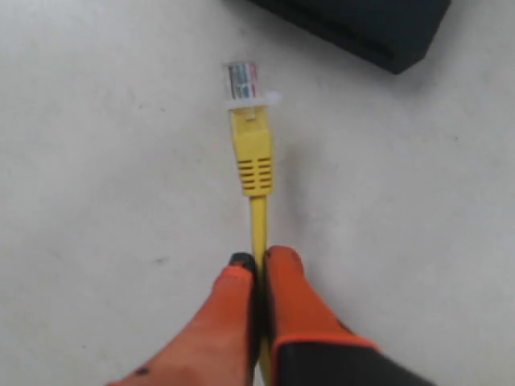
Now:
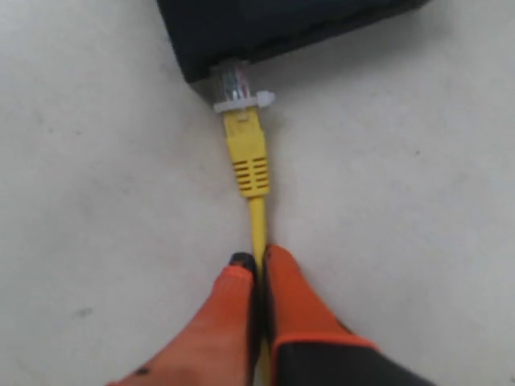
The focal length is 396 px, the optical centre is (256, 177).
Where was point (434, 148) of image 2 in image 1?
[472, 136]
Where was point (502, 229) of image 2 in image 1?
out of view
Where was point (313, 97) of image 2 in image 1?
[363, 86]
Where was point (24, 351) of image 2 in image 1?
[110, 291]
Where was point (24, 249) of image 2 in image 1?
[115, 206]
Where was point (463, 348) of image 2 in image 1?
[489, 318]
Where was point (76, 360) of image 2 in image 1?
[152, 301]
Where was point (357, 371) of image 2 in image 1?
on the gripper
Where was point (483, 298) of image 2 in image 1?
[511, 274]
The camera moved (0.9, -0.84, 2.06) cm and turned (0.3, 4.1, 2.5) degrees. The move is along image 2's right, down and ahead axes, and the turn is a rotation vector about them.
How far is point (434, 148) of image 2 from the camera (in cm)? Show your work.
Same point in image 1: (472, 136)
Lens distortion: small
With the camera's turn undone = (472, 136) rotated by (-0.3, -4.1, -2.5) degrees = (435, 131)
Disparity in y = 131 - 148 = -17 px
Pixels from centre = 131 - 177 = -46 px
Depth = (focal length × move down - pixels from centre × move ahead) / disparity = (396 × (-0.84) - (-46) × 2.06) / (-17) = (-332.64 - (-94.76)) / (-17) = -237.88 / (-17) = 14.0 cm
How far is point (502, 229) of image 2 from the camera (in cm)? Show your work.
Same point in image 1: out of view, so can't triangulate
Depth ≈ 14.4 cm
